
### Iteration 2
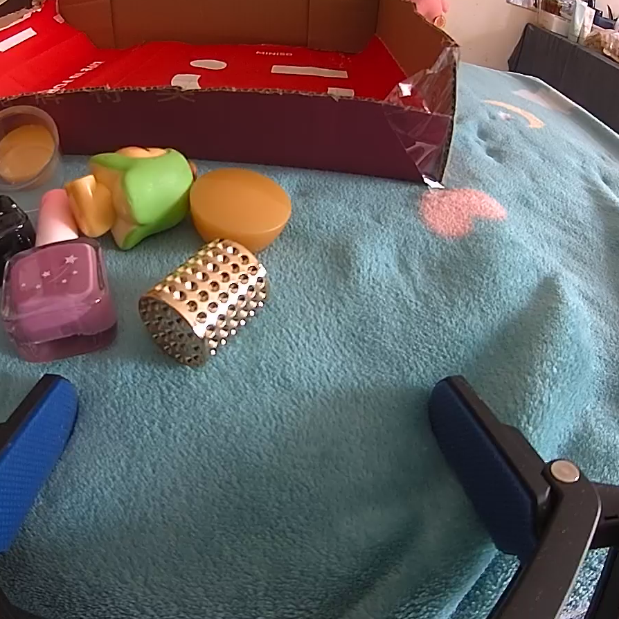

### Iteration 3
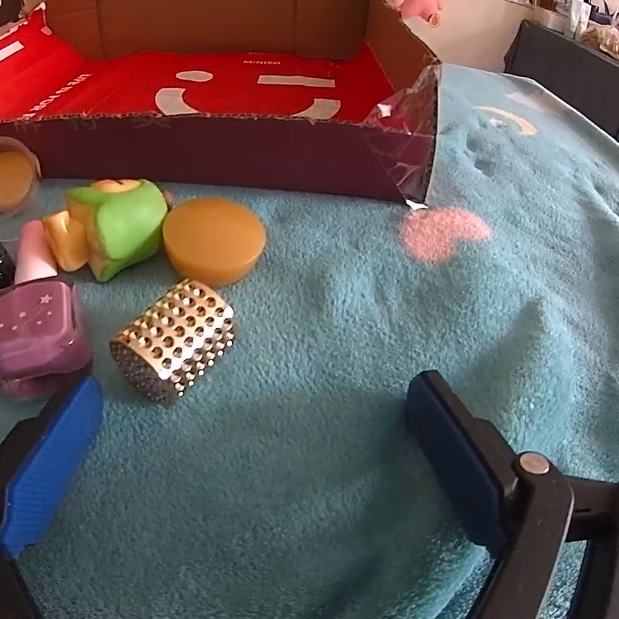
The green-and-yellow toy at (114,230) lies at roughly 13.8 centimeters from the camera.
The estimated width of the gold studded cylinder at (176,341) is 2.4 centimeters.
